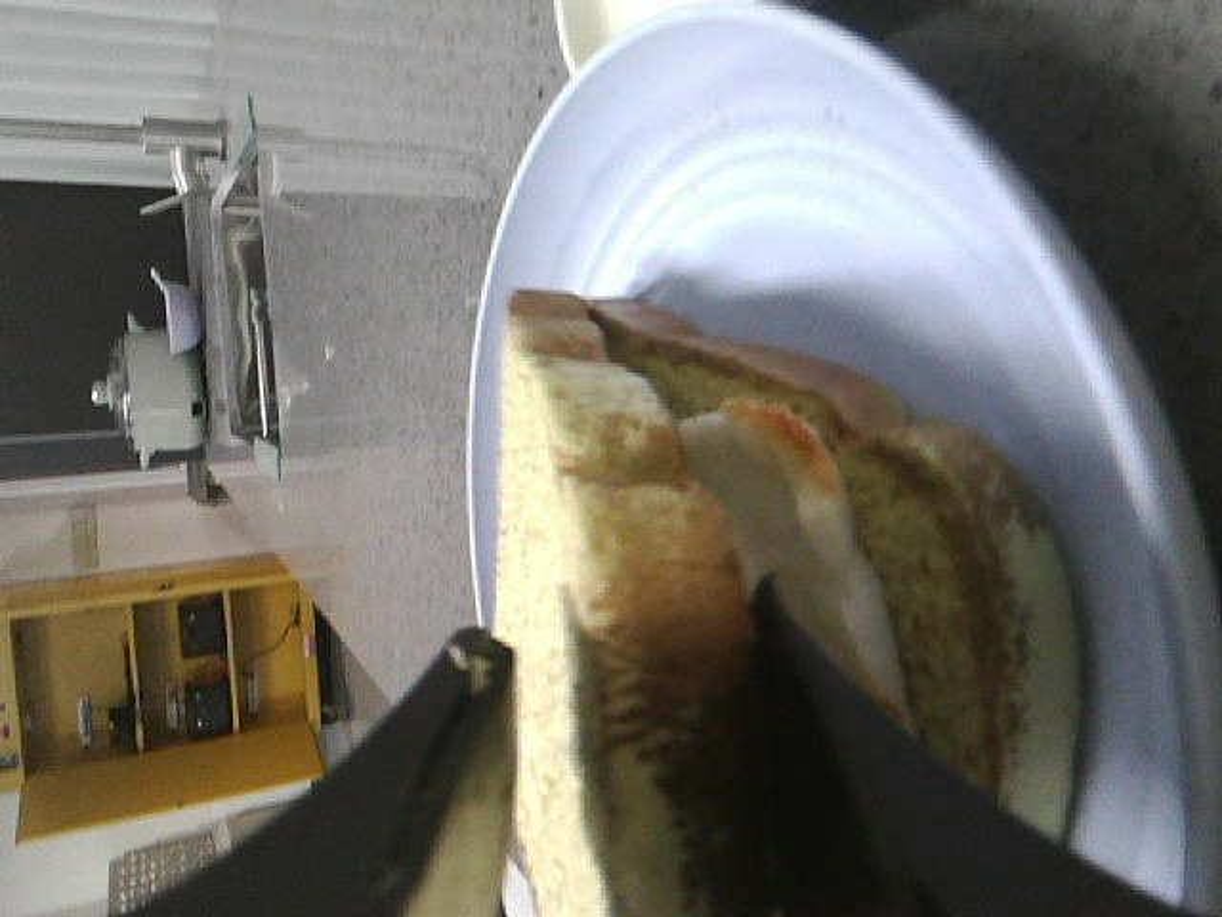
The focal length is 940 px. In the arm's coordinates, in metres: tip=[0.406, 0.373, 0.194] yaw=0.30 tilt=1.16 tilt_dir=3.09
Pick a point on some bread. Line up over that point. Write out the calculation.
Bread: pixel (575, 575)
Spot straight below the gripper: (628, 694)
Offset right in the image ≈ 0.006 m, after correcting for the viewing angle (in raw pixels, the point is left of the landing spot)
Offset up in the image ≈ 0.017 m
Image right, in the arm's axes = (cos(yaw), sin(yaw)) = (cos(0.30), sin(0.30)) = (0.955, 0.296)
Image up, in the arm's axes = (-sin(yaw), cos(yaw)) = (-0.296, 0.955)
Move = offset right × image right + offset up × image up = 0.006 × (0.955, 0.296) + 0.017 × (-0.296, 0.955) = (0.001, 0.018) m
Target = tip + move = (0.406, 0.373) + (0.001, 0.018) = (0.407, 0.391) m
Distance to move = √(0.001² + 0.018²) = 0.018 m
Lined up to begin with (within 0.02 m)? 0.018 < 0.02, so yes
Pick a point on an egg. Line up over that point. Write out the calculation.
Egg: pixel (774, 480)
Spot straight below the gripper: (628, 694)
Offset right in the image ≈ -0.008 m, after correcting for the viewing angle (in raw pixels, the point is right of the landing spot)
Offset up in the image ≈ 0.024 m
Image right, in the arm's axes = (cos(yaw), sin(yaw)) = (cos(0.30), sin(0.30)) = (0.955, 0.296)
Image up, in the arm's axes = (-sin(yaw), cos(yaw)) = (-0.296, 0.955)
Move = offset right × image right + offset up × image up = -0.008 × (0.955, 0.296) + 0.024 × (-0.296, 0.955) = (-0.015, 0.021) m
Target = tip + move = (0.406, 0.373) + (-0.015, 0.021) = (0.391, 0.394) m
Distance to move = √((-0.015)² + 0.021²) = 0.026 m
Lined up to begin with (within 0.02 m)? 0.026 ≥ 0.02, so no
